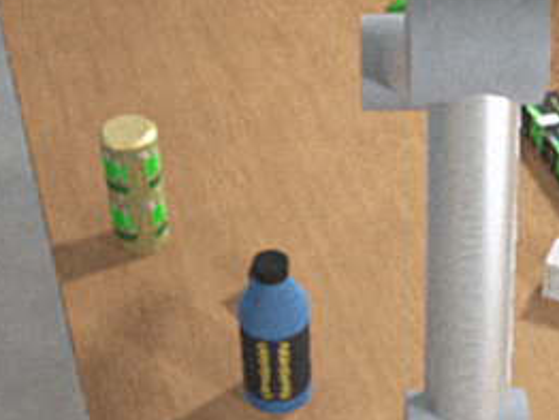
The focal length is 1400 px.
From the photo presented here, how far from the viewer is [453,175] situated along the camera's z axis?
846 millimetres

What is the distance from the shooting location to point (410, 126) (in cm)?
153.1

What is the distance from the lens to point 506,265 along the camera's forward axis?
0.87 m

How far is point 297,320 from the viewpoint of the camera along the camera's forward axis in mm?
1145

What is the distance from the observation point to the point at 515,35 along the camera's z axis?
2.641 feet

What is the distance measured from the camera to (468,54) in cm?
80.7

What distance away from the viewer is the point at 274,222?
140.9 centimetres

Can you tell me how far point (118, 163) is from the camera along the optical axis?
4.285ft

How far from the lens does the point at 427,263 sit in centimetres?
88.6
